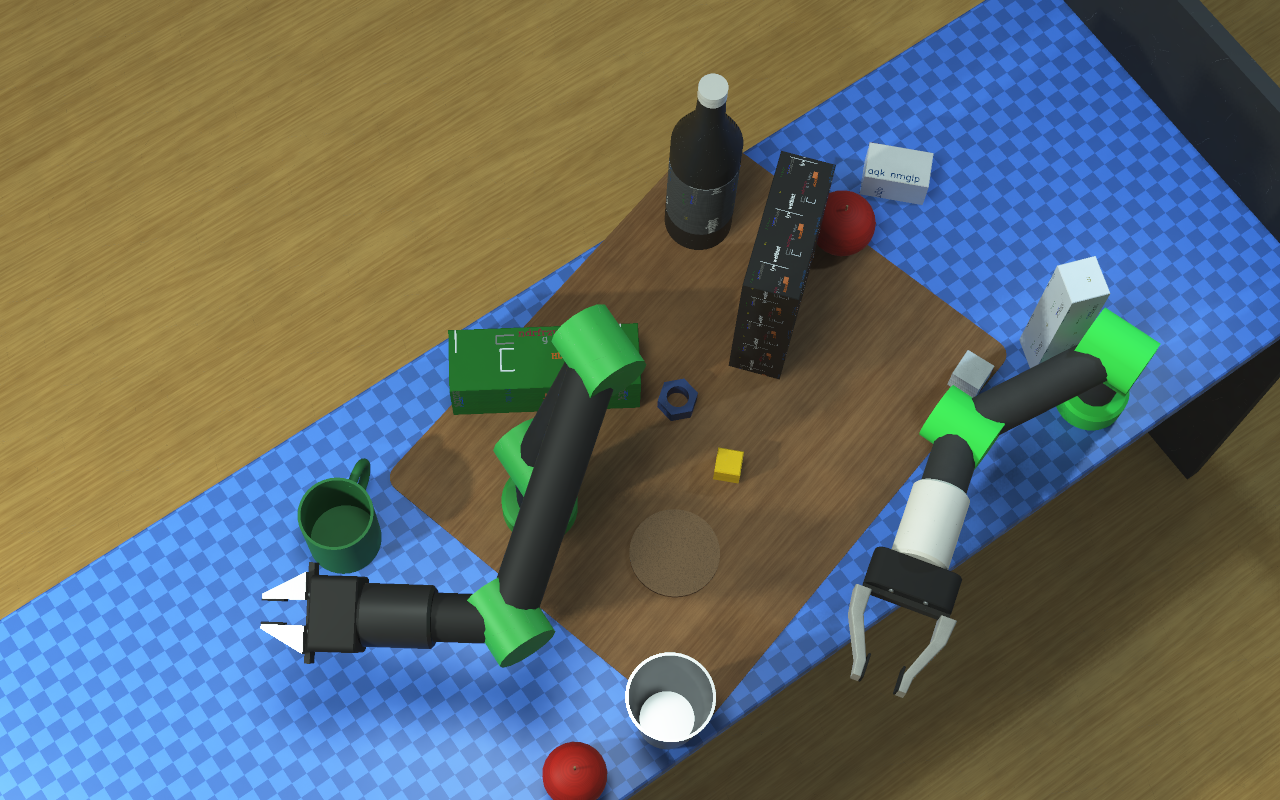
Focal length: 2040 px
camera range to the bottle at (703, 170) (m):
2.12
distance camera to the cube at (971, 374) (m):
2.21
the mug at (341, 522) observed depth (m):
2.17
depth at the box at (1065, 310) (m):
2.09
